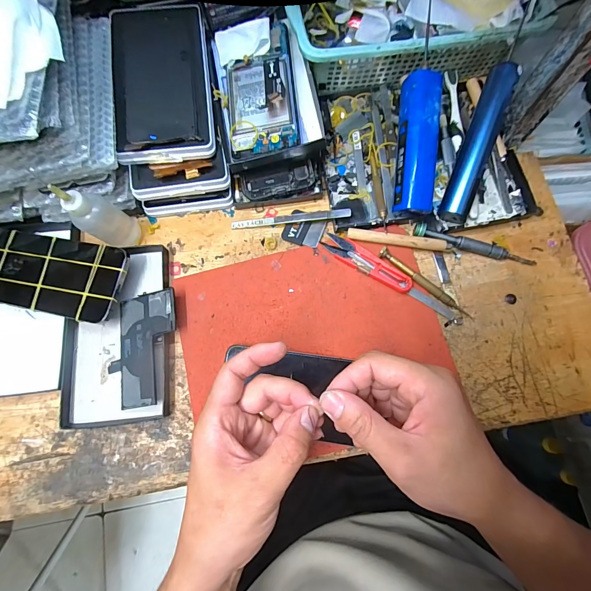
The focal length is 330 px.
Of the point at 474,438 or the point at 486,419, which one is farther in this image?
the point at 486,419

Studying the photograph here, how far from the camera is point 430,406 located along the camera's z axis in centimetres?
19.7

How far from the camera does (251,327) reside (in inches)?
13.01

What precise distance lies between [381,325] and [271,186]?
7.49 inches

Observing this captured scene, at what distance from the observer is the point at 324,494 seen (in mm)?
418

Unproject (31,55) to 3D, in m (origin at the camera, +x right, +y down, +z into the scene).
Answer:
(-0.198, -0.180, 0.249)

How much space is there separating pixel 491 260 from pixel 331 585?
35.4 cm

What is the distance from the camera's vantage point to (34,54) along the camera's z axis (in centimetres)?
25.1

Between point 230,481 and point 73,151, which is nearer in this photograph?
point 230,481

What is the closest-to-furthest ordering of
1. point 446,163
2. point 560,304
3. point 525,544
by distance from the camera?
point 525,544, point 560,304, point 446,163

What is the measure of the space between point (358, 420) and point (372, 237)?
0.647 feet

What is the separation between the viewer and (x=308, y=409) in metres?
0.223

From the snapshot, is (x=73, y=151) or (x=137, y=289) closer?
(x=73, y=151)

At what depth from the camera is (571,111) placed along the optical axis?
498 millimetres

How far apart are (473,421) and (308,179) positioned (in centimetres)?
27.2

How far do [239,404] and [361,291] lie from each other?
0.169 metres

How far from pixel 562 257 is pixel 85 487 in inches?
20.53

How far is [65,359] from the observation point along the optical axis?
31.8 centimetres

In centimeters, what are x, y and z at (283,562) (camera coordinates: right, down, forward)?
(-1.3, 28.7, 34.3)

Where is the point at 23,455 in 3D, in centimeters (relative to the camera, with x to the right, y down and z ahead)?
(-25.6, 15.1, 30.5)

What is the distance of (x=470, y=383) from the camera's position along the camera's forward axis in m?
0.313

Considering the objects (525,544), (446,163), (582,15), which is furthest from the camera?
(446,163)

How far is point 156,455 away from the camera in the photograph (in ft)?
0.993
